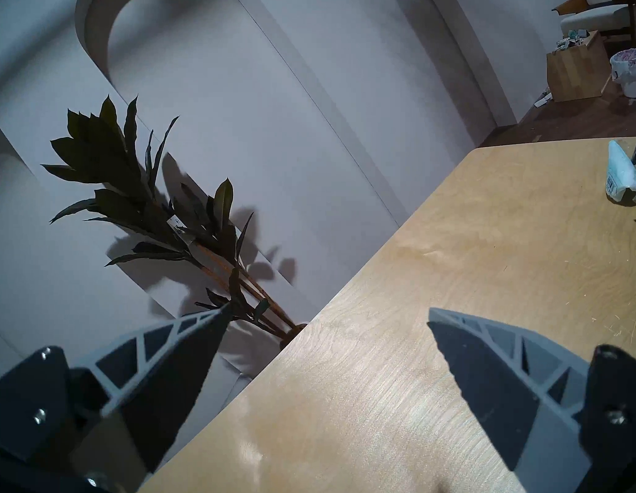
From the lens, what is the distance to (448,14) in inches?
71.95

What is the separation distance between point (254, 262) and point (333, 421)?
116.6 cm

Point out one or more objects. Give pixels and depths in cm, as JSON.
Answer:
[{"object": "pouch", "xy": [617, 173], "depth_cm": 29.0}]

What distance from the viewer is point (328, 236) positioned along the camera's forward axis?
5.988 ft

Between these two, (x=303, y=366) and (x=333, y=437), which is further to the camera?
(x=303, y=366)

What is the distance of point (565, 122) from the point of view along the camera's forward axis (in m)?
1.69

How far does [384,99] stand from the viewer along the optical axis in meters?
1.60

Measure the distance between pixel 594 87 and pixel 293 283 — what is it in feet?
8.04

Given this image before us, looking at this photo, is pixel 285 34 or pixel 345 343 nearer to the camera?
pixel 345 343

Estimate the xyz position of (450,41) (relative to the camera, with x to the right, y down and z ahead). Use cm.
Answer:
(97.5, -151.6, 194.3)

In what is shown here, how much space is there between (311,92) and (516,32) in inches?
74.05

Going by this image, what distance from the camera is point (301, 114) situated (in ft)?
5.34

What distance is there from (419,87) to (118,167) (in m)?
1.87

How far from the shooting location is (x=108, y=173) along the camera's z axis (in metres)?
0.92

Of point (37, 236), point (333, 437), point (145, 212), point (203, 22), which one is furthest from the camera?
point (203, 22)

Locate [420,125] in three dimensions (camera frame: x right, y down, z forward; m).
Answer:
(0.618, -0.736, 1.725)

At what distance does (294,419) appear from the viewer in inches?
16.82

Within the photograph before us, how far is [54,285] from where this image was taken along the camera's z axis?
1.29 m
